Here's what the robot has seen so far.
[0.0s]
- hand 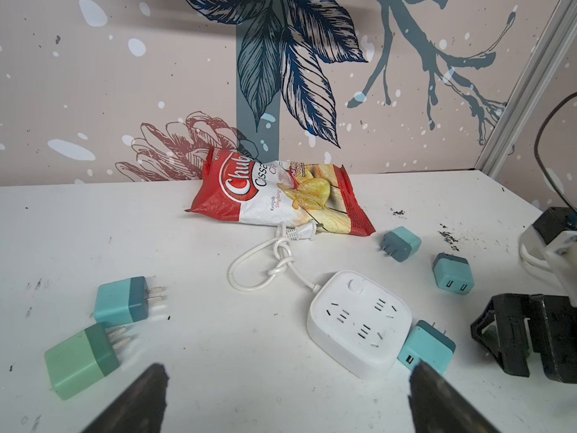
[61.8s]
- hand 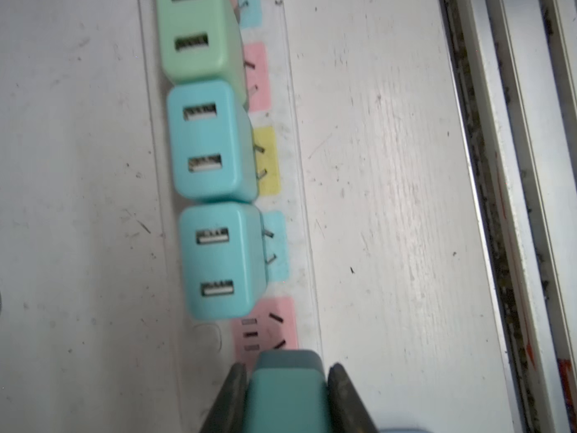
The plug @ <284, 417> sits 8 centimeters from the camera.
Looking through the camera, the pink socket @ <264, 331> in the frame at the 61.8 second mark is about 15 centimeters away.
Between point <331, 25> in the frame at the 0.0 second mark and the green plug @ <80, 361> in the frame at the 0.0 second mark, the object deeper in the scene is point <331, 25> in the frame at the 0.0 second mark.
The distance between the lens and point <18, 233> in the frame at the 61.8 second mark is 19 centimeters.
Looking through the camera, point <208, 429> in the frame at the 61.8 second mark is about 7 centimeters away.
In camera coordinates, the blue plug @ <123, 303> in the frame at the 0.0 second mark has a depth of 28 centimeters.
